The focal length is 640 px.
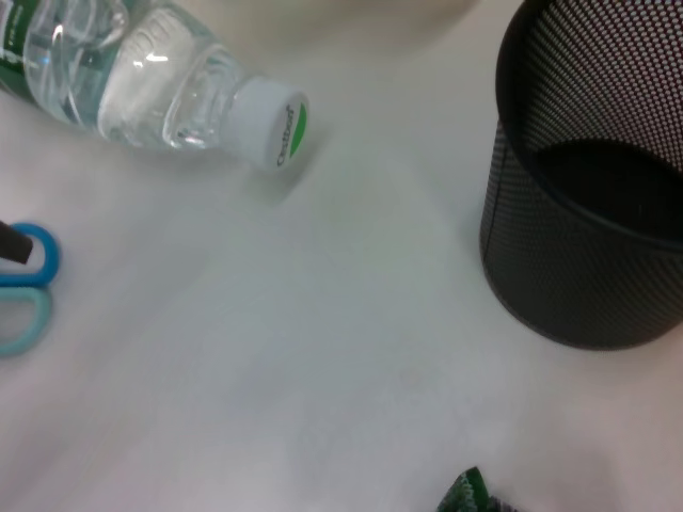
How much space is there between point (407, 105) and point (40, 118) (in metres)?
0.162

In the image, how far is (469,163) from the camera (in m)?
0.252

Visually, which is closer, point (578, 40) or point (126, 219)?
point (578, 40)

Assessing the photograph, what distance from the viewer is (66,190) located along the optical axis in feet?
0.898

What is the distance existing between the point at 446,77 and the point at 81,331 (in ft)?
0.580

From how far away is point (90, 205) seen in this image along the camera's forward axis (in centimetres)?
27.0

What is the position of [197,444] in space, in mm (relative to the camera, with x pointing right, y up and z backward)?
(-53, -66, -229)

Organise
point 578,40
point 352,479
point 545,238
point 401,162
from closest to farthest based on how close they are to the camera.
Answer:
point 545,238, point 578,40, point 352,479, point 401,162

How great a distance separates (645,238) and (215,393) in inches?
6.20

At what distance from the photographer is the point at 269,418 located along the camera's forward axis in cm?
22.9

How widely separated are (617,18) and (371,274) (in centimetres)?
11.5

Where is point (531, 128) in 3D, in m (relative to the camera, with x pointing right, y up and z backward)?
(0.063, 0.044, -0.222)

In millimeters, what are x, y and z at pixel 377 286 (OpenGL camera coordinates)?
(11, -11, -240)

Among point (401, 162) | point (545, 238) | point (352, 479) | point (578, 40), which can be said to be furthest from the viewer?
point (401, 162)

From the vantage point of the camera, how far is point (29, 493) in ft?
0.758

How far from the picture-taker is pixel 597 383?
218mm

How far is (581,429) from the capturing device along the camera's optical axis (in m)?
0.214

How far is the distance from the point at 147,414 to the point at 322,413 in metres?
0.064

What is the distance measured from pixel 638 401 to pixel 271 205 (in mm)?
150

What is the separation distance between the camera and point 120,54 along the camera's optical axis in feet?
0.758

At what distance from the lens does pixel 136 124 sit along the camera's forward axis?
24.1cm

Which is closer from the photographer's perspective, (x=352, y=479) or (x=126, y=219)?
(x=352, y=479)

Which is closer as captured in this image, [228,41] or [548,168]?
[548,168]
